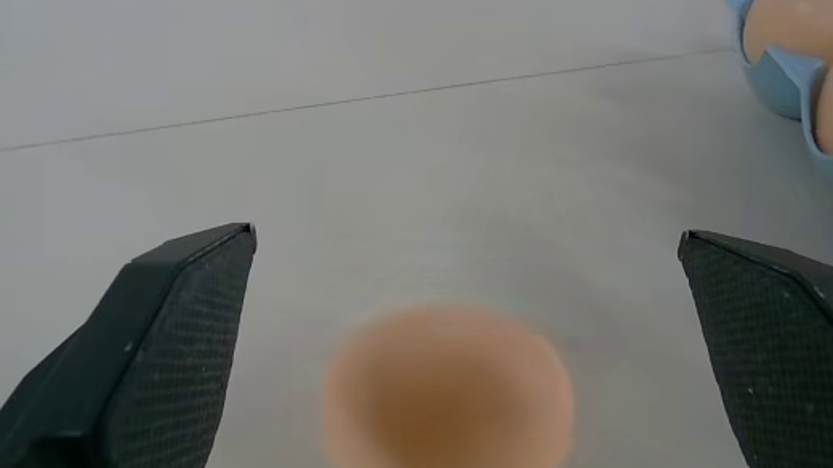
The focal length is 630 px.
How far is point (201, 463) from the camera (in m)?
0.078
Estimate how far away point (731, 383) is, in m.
0.085
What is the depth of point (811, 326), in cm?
6.8
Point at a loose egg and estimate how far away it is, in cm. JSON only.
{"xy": [446, 411], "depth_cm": 12.6}
